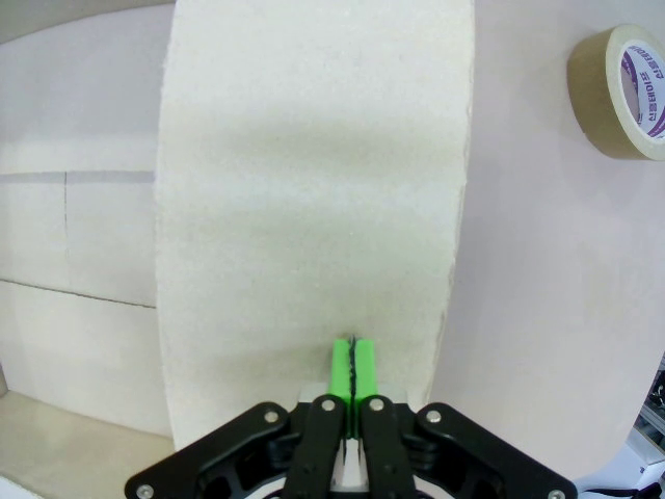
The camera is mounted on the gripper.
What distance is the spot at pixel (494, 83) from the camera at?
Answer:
Approx. 228 millimeters
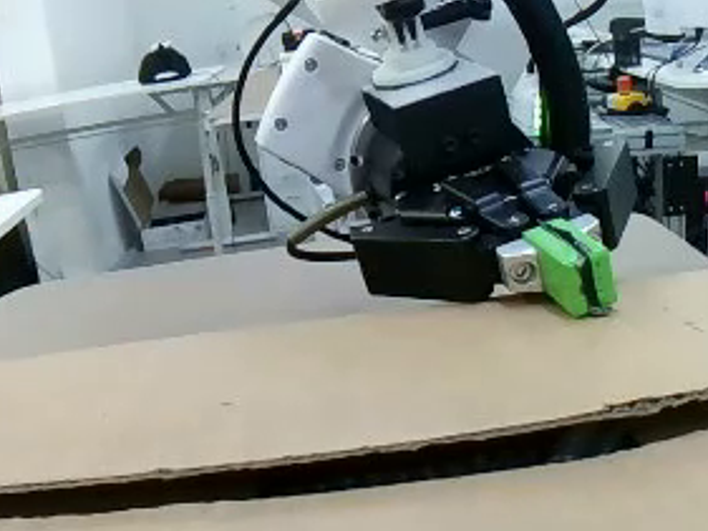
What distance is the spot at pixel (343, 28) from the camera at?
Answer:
Approx. 400 millimeters
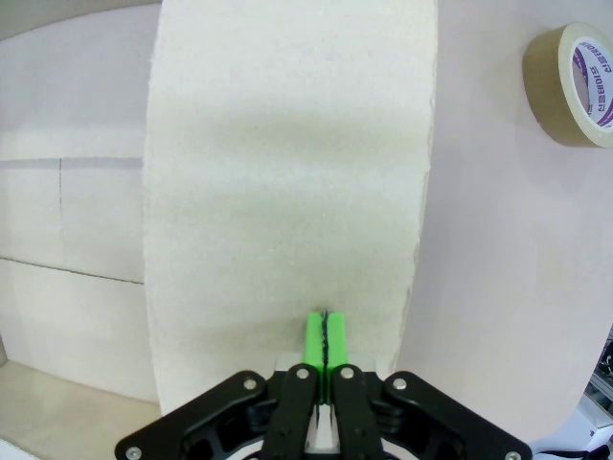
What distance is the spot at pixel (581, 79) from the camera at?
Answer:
Approx. 229 millimeters
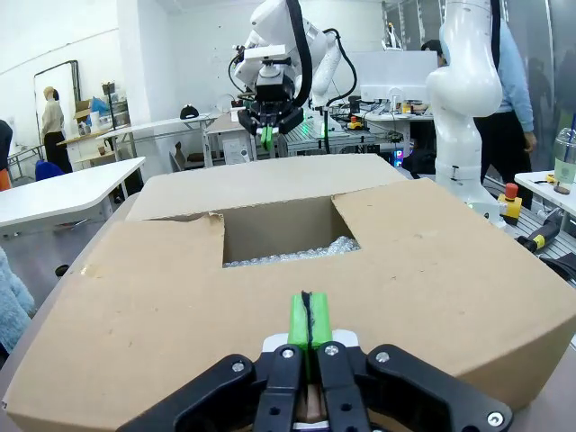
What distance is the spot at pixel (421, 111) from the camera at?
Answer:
Approx. 2203 millimeters
